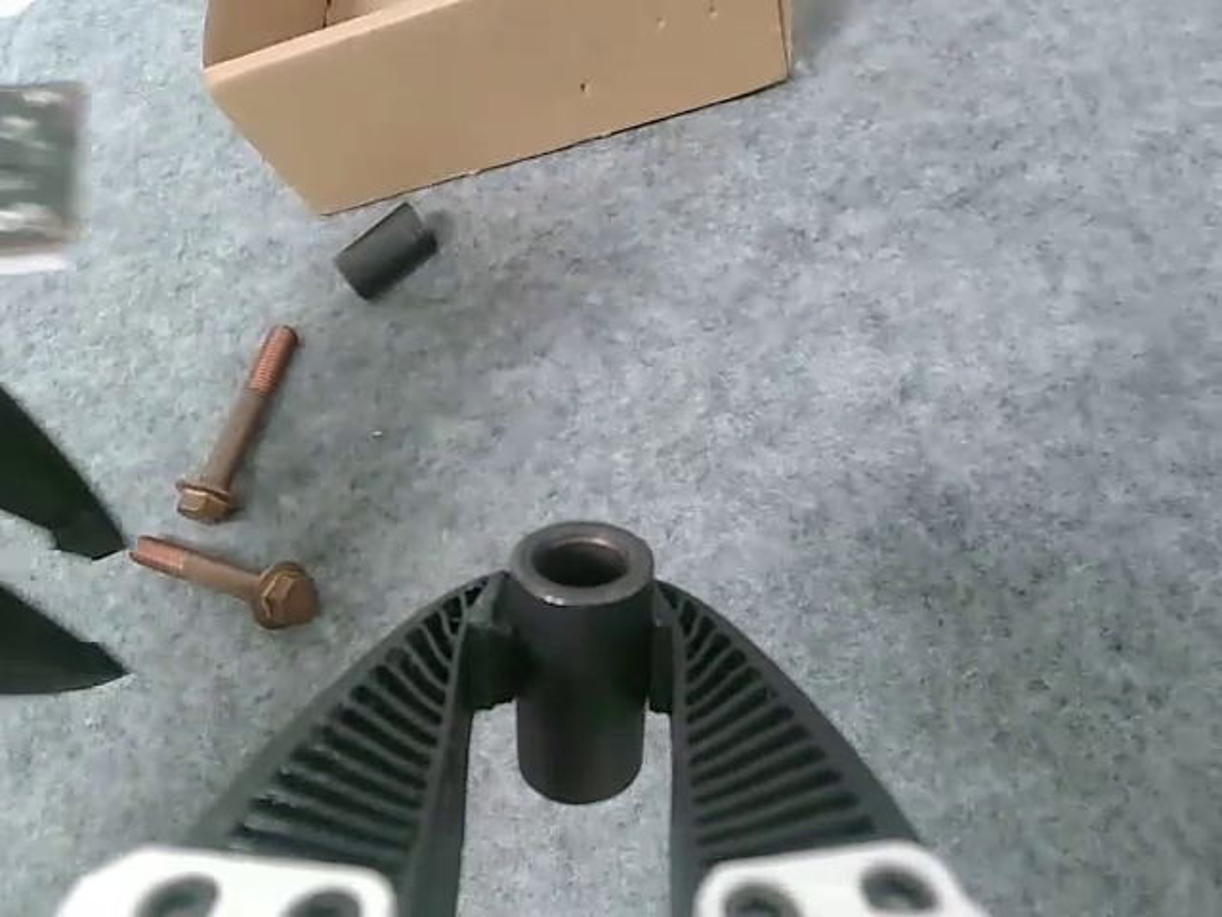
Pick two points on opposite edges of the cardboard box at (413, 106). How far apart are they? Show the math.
True size ≈ 16.2 cm
Opposite edges: (220, 106), (703, 106)
Apparent size = 703 - 220 = 483 px
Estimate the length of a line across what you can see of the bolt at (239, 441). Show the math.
True size ≈ 7.0 cm
Opposite edges: (193, 519), (295, 351)
Apparent size = sqrt((295 - 193)^2 + (519 - 351)^2) = 197 px
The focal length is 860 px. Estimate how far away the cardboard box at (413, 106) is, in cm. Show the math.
Distance from the camera = focal length * true size / apparent size = 860 * 16.2 / 483 = 28.8 cm
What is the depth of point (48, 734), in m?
0.273
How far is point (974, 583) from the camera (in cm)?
21.7
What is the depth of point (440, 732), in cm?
9.5
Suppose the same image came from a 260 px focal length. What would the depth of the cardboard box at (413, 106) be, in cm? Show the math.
Distance from the camera = focal length * true size / apparent size = 260 * 16.2 / 483 = 8.7 cm
